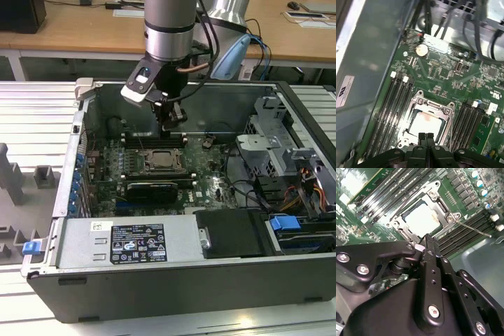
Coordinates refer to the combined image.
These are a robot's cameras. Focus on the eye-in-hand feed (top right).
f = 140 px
the spot at pixel <449, 131> or the spot at pixel <346, 115> nearer camera	spot at pixel <346, 115>
larger camera distance the grey case wall at <369, 52> or the cpu cover at <429, 104>	cpu cover
the grey case wall at <369, 52> to the cpu cover at <429, 104> dist (centimetres)	12.7
farther-by the spot at pixel <389, 118> vs the spot at pixel <374, 61> (centimetres)	6.6
depth at the spot at pixel <398, 128> (centimetres)	22.8
depth reading for the spot at pixel <412, 7> (centimetres)	23.4
depth reading for the spot at pixel <406, 106> (centimetres)	22.9
